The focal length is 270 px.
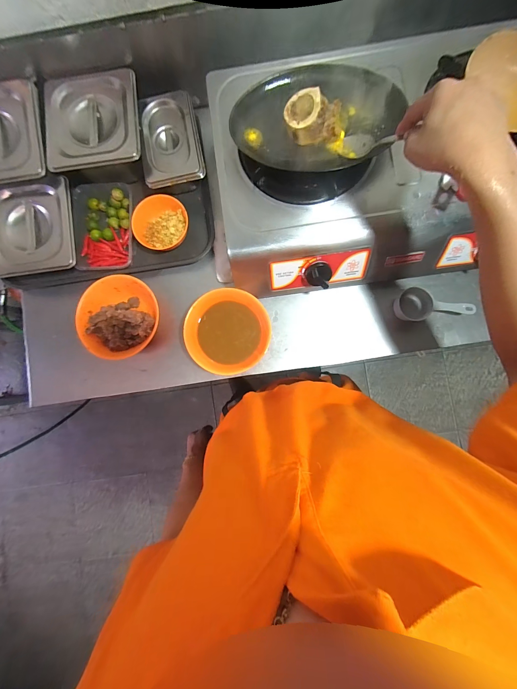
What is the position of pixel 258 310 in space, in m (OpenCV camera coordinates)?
(0.000, -0.062, 0.493)

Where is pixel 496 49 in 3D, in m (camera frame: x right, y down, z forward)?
(0.334, -0.414, 0.374)

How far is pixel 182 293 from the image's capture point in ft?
1.829

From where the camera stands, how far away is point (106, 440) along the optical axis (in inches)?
56.75

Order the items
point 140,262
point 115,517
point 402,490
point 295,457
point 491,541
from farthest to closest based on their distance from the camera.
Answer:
point 115,517 → point 140,262 → point 295,457 → point 402,490 → point 491,541

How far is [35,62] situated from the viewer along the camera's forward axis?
483 mm

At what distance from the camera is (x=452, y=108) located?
0.851 ft

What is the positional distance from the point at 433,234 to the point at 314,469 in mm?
419

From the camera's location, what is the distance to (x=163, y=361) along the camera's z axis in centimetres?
55.9

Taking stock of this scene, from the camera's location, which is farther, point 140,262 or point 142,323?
point 140,262

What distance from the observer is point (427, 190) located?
1.369 ft

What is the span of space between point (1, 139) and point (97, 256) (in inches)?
10.04

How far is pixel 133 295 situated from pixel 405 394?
1.387m

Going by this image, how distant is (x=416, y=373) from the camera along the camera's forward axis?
138.1 centimetres

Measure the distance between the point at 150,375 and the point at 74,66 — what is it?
60.3 centimetres

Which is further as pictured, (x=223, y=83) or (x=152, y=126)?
(x=152, y=126)

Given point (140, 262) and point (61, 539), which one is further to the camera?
point (61, 539)

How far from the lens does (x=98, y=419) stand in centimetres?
141.0

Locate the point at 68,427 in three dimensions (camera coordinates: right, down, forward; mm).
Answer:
(-1030, 453, 1449)

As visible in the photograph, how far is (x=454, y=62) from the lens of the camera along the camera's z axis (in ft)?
1.382

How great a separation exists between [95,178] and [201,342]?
39.3cm

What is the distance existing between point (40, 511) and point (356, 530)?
211.7 centimetres

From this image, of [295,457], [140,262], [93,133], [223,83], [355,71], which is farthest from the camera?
[140,262]
